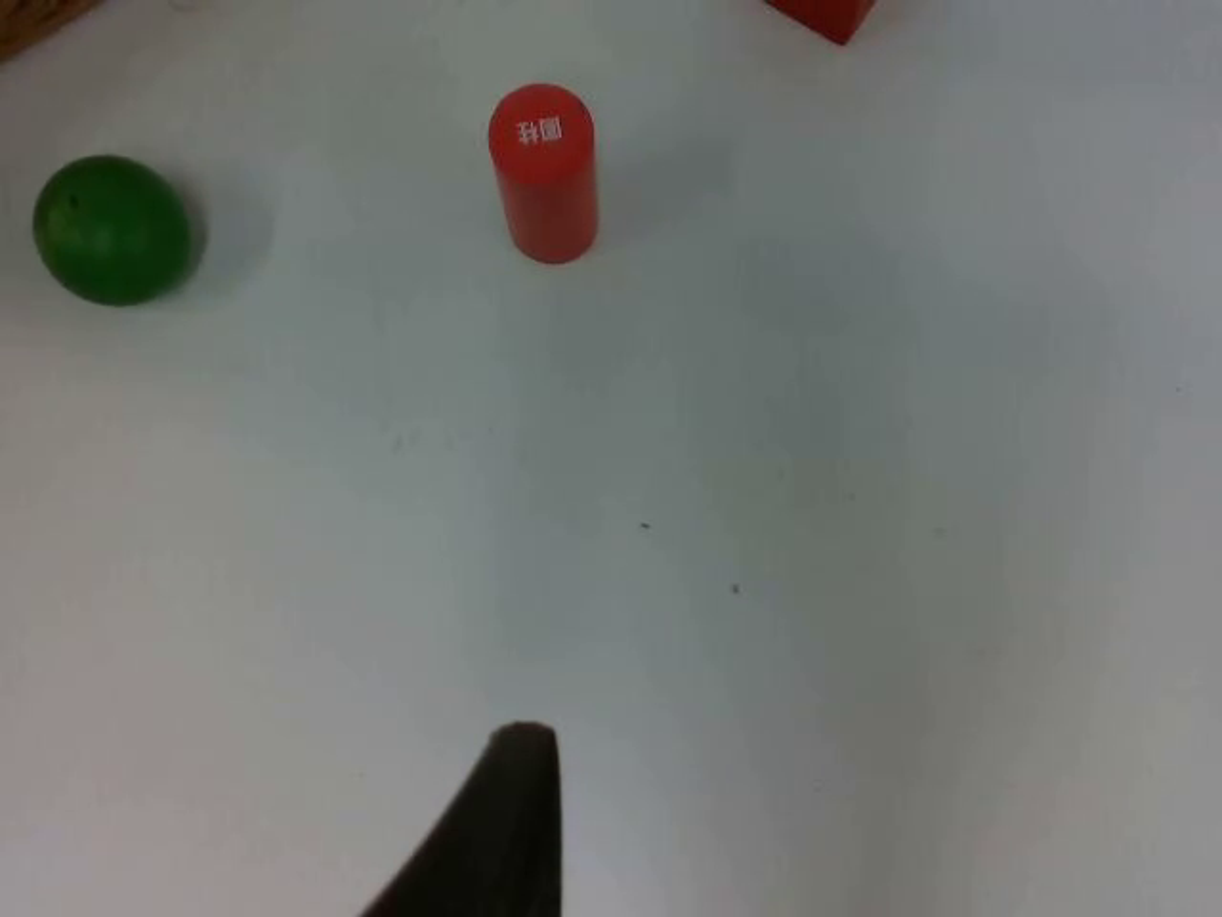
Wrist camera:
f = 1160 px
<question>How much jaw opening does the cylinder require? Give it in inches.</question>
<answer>1.1 inches or so.</answer>
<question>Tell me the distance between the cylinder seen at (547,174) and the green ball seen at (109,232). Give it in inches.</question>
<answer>Approximately 5.1 inches.</answer>
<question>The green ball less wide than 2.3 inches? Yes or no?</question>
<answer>Yes.</answer>
